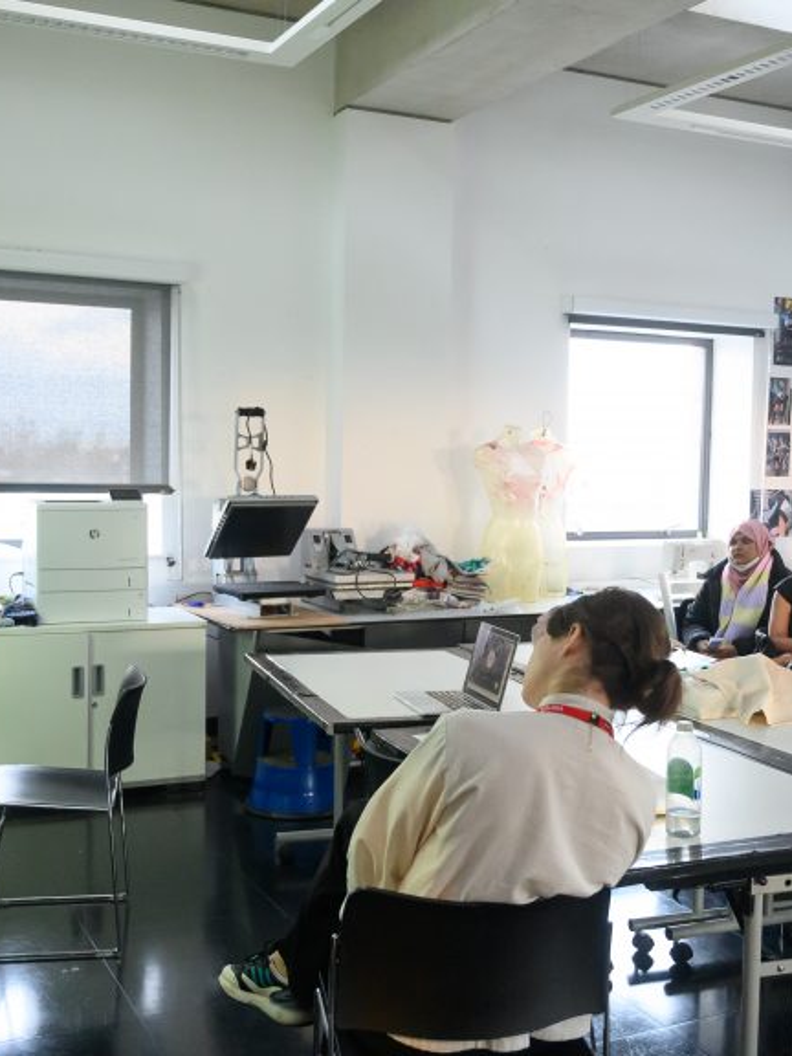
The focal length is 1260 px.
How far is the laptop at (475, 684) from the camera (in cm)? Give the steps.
Opposite edges: (419, 716), (517, 634)
True size ≈ 35.8 cm
Size in pixels = √((517 − 419)² + (716 − 634)²) = 128 px
Depth = focal length × true size ÷ size in pixels = 1260 × 35.8 ÷ 128 = 352.4 cm
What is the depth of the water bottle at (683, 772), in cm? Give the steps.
Opposite edges: (684, 720), (684, 839)
True size ≈ 23.6 cm
Size in pixels = 839 − 720 = 119 px
Depth = focal length × true size ÷ size in pixels = 1260 × 23.6 ÷ 119 = 249.9 cm
